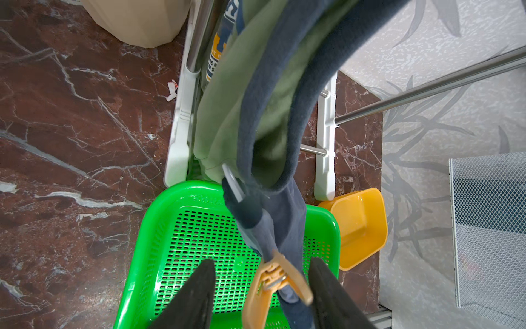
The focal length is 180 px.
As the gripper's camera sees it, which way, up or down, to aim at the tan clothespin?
Down.
